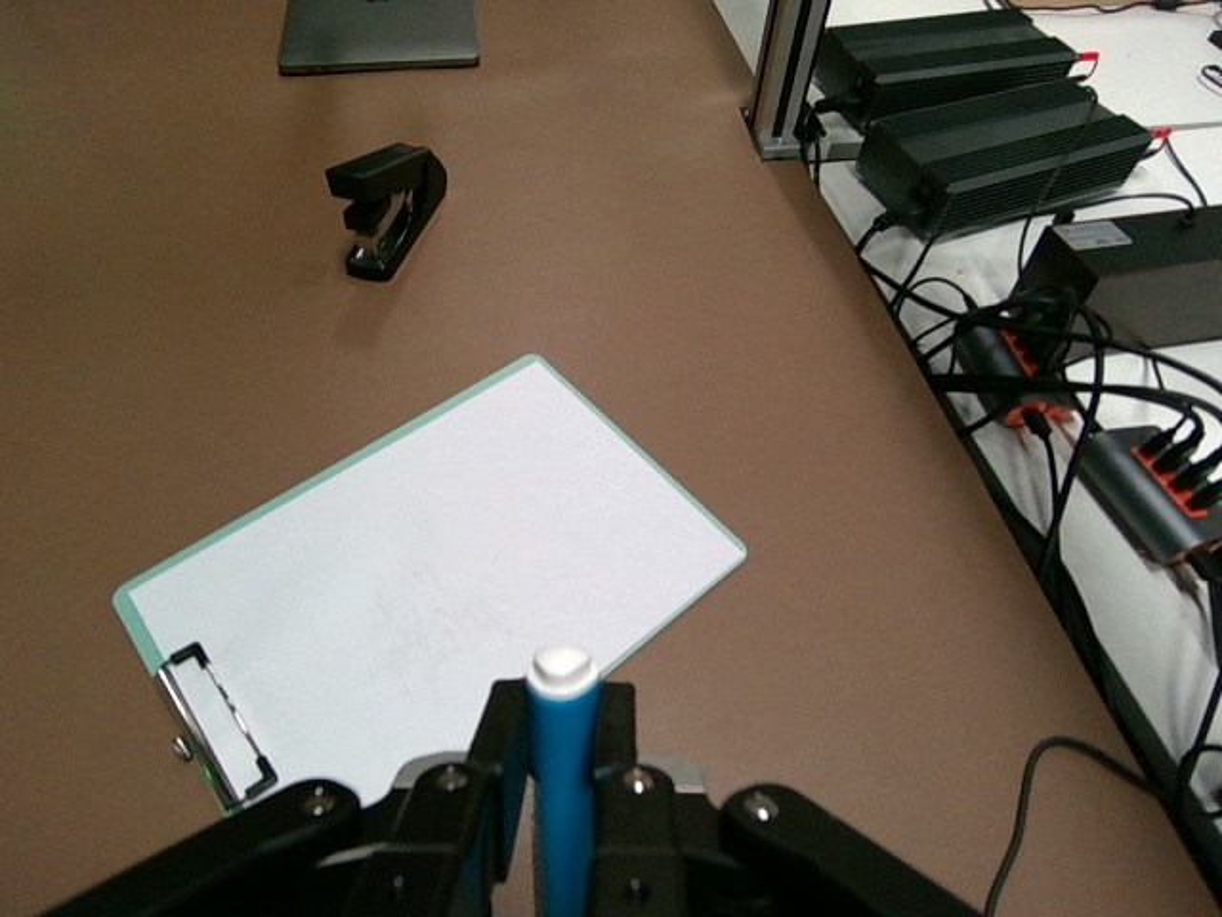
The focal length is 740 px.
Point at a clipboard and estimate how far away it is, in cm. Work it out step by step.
Location: (329, 639)
Edge pixels: (186, 730), (654, 464)
Apparent size = sqrt((654 - 186)^2 + (730 - 464)^2) = 538 px
Physical size: about 30.5 cm
Depth = focal length * physical size / apparent size = 740 * 30.5 / 538 = 42.0 cm
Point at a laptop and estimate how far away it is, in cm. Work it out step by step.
Location: (333, 37)
Edge pixels: (281, 37), (476, 37)
Apparent size = 476 - 281 = 195 px
Physical size: about 21.2 cm
Depth = focal length * physical size / apparent size = 740 * 21.2 / 195 = 80.5 cm
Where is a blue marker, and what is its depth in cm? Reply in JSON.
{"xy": [562, 679], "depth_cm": 14.7}
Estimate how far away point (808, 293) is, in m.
0.609
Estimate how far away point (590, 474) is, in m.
0.488
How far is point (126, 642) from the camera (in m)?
0.407
